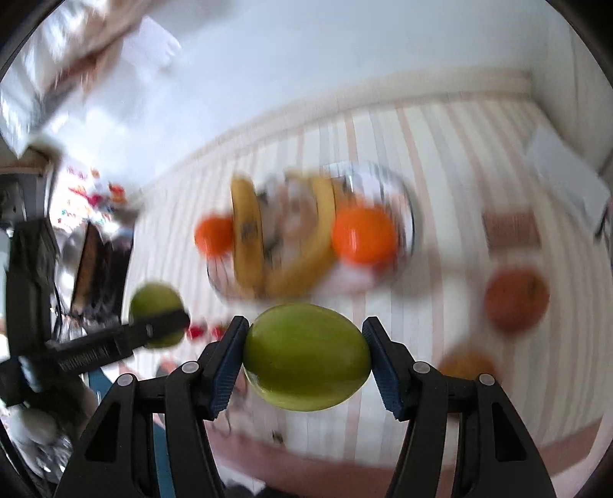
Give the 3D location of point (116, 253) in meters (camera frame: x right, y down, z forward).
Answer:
(-0.580, -0.022, 0.562)

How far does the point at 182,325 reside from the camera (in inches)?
6.17

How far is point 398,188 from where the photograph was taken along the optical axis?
0.749ft

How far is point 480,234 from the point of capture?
20.0 centimetres

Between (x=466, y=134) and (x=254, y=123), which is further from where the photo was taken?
(x=254, y=123)

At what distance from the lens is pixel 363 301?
0.241m

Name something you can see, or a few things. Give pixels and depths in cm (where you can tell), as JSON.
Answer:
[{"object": "white box", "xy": [567, 172]}, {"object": "plate", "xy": [406, 207], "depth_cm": 22.0}, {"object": "brown-red fruit", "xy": [515, 299]}]

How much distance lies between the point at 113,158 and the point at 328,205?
532 mm

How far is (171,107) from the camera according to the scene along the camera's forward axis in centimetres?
29.8

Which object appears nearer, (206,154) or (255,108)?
(255,108)

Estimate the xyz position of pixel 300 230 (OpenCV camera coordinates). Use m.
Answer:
(-0.006, -0.037, 0.294)

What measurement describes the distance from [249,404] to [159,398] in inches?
9.86

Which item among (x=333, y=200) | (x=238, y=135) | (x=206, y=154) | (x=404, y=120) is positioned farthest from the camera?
(x=206, y=154)

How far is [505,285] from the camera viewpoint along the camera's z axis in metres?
0.139

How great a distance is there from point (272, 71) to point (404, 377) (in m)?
0.374

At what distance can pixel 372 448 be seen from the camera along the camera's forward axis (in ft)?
0.605

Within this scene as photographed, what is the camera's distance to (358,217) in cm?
20.2

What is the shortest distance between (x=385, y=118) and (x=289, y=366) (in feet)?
1.145
